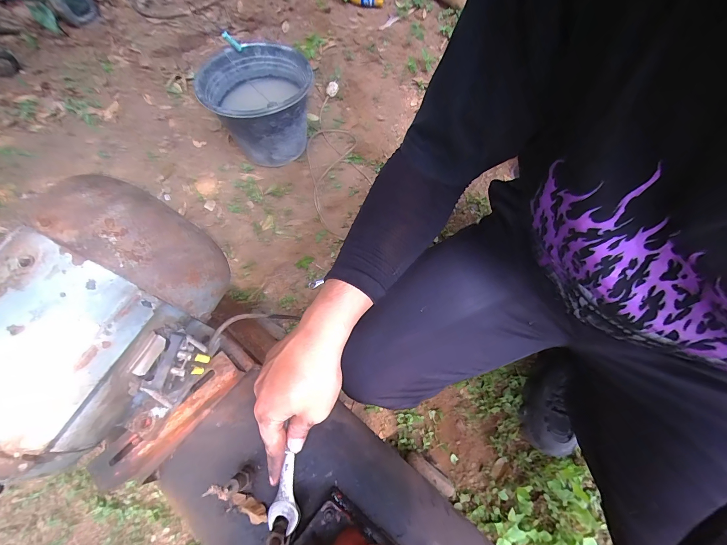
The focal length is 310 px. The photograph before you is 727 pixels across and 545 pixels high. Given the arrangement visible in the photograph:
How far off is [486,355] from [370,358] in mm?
166

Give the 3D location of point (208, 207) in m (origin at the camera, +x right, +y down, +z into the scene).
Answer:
(-0.422, -0.176, 0.840)

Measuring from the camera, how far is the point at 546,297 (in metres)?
0.415

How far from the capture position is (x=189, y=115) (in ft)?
3.097

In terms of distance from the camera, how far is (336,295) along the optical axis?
0.309 meters

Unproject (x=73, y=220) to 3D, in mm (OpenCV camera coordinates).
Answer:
(-216, -39, 230)

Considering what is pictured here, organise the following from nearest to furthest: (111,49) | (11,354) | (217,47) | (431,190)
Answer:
1. (11,354)
2. (431,190)
3. (111,49)
4. (217,47)

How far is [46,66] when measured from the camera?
0.945 meters

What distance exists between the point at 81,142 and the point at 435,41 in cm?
112.5

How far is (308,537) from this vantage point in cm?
30.9

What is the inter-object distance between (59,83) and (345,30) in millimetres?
900

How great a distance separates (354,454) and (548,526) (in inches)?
17.64

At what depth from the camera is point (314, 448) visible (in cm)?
38.3

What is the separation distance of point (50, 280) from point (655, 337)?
1.636 feet

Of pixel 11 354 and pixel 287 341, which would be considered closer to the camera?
pixel 11 354

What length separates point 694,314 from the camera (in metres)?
0.253

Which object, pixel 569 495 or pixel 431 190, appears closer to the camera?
pixel 431 190

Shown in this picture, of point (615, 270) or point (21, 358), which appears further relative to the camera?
point (615, 270)

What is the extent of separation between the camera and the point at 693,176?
187 mm

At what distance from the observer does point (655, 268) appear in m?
0.254

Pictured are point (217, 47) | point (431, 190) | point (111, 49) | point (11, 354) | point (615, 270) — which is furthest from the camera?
point (217, 47)

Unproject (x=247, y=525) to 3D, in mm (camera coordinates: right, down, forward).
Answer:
(-127, 277, 337)

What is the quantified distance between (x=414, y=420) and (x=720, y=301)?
0.531m
